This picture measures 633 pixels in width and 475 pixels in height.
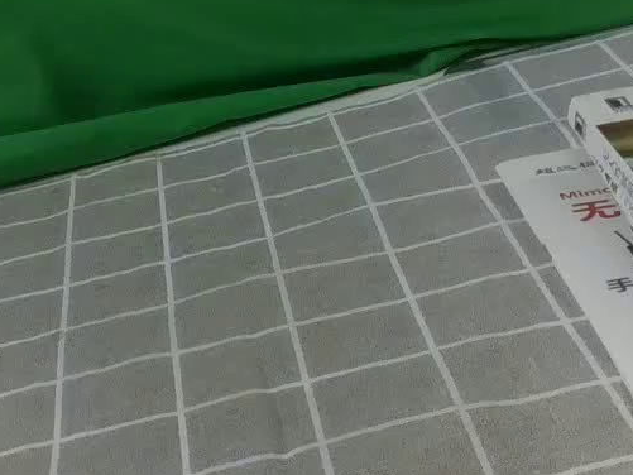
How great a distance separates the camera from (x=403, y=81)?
0.639m

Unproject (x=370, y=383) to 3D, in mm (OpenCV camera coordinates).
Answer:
(19, 51, 400)

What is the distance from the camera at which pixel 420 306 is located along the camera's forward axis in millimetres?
437

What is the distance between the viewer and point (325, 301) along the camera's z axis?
45.5 cm

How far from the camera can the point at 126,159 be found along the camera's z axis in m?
0.632

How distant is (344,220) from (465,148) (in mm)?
77

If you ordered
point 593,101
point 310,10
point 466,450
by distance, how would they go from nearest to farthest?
1. point 466,450
2. point 593,101
3. point 310,10

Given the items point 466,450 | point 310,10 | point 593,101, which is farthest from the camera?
point 310,10

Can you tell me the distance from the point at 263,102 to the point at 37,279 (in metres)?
0.187

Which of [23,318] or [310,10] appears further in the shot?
[310,10]

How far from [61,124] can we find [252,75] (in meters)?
0.115

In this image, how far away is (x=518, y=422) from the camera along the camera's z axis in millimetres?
366

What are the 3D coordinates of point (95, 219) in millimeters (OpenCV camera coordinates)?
(-112, -10, 572)

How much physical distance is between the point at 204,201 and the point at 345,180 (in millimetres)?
70

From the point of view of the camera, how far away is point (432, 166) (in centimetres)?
54.3

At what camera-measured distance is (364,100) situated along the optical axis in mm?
622

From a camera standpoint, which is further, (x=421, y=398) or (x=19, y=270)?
(x=19, y=270)

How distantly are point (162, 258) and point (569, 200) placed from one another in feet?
0.588

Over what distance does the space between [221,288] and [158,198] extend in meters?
0.111

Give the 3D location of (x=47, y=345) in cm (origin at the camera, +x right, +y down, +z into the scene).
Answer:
(-11.4, 4.5, 47.4)

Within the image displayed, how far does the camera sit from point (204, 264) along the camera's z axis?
0.505 metres

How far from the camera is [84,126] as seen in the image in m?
0.650

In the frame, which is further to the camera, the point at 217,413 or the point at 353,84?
the point at 353,84
